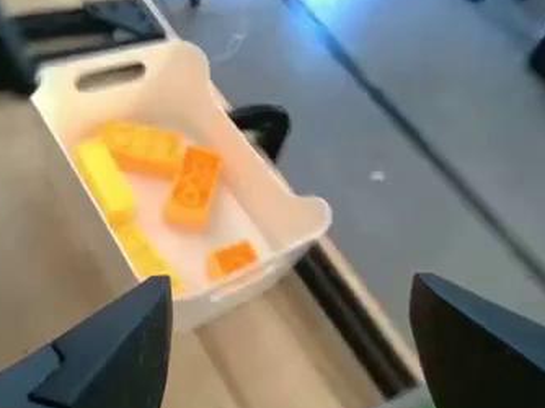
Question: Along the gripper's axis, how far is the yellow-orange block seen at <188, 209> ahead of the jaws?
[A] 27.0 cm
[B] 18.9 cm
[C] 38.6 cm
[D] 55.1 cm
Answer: [A]

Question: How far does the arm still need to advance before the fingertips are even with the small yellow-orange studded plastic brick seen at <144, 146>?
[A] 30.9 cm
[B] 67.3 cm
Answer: [A]

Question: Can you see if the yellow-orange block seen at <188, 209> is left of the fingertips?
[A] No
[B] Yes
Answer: [B]

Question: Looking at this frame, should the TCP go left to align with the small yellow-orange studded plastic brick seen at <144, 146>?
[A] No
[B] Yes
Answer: [B]

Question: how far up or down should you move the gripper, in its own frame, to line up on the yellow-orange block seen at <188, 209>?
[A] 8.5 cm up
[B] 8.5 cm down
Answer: [B]

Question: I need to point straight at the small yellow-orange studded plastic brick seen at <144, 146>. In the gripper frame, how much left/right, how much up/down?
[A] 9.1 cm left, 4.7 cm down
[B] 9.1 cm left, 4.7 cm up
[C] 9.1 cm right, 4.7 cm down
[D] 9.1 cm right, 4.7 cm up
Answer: [A]

